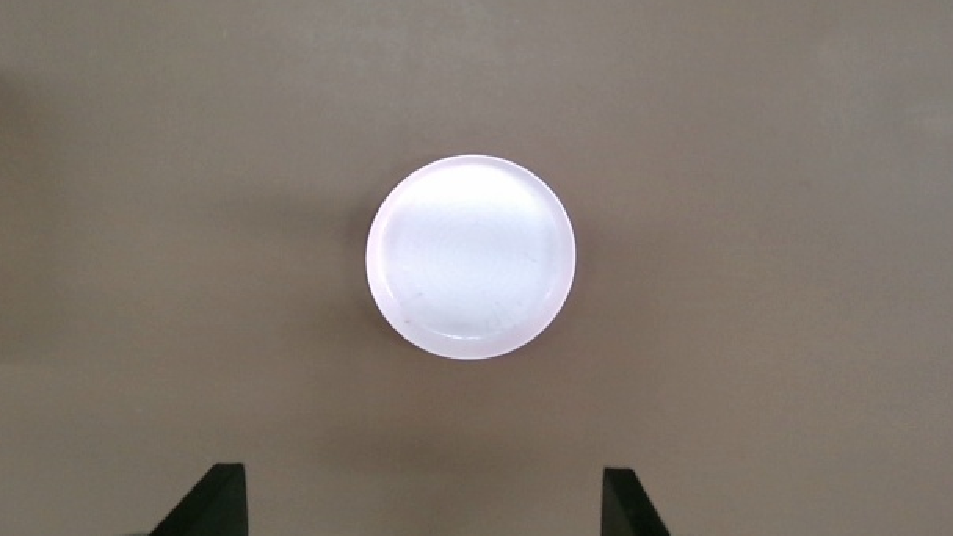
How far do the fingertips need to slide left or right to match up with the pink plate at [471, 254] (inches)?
right 0.6 in
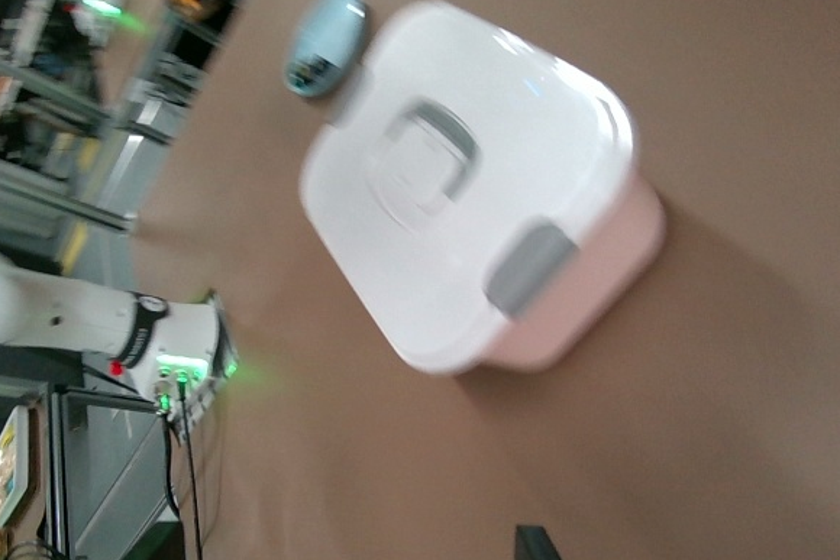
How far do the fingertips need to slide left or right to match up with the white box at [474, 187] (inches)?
right 3.1 in
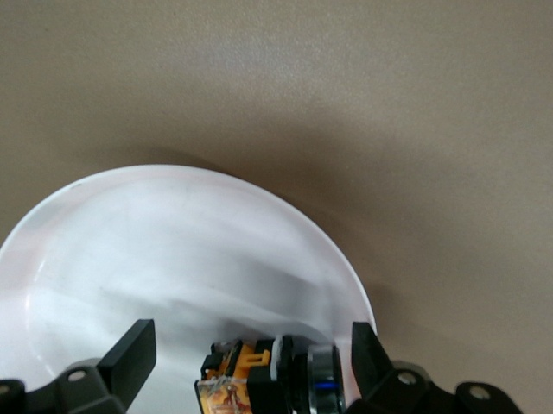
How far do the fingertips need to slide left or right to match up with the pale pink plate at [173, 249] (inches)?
left 1.5 in
